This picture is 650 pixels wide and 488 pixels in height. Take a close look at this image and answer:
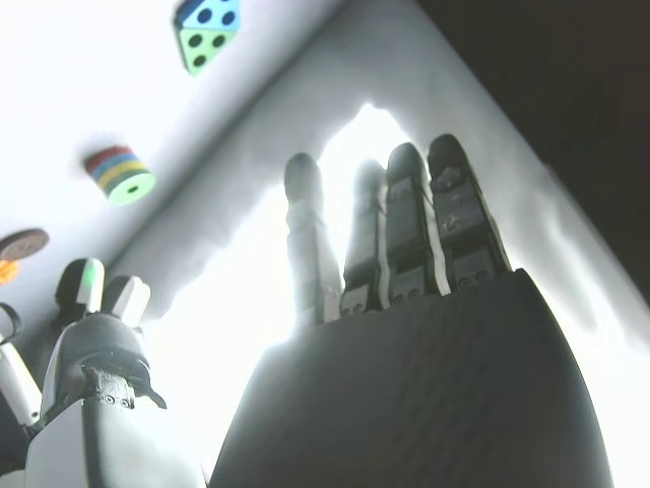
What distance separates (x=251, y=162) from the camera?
40.5 centimetres

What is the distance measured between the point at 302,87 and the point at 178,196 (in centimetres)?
22.2

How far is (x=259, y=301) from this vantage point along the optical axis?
432 millimetres

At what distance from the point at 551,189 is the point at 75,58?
1.279 feet

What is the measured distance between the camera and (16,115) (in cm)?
20.5

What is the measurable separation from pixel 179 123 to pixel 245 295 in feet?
0.700

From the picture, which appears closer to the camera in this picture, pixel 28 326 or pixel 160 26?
pixel 160 26

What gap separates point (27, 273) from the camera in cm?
37.0

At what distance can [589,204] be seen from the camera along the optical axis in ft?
1.046

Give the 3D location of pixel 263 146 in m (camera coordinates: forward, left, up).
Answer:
(0.397, 0.100, 0.134)

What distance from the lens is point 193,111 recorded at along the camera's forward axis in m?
0.327

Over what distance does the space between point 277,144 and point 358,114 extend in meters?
0.100

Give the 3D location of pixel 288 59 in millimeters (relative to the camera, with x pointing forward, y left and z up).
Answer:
(363, 64, 218)

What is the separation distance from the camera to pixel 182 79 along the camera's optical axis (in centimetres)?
28.0

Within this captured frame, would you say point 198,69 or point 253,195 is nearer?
point 198,69

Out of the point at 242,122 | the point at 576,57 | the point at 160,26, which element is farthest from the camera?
the point at 242,122

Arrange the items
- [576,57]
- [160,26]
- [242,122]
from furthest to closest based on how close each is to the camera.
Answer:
[242,122] → [576,57] → [160,26]

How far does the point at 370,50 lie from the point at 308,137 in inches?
4.30

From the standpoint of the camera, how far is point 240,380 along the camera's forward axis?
0.453 metres

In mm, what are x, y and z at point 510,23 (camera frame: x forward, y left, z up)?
(317, -156, 226)

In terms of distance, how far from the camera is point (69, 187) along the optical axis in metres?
0.298

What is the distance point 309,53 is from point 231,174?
0.166 metres
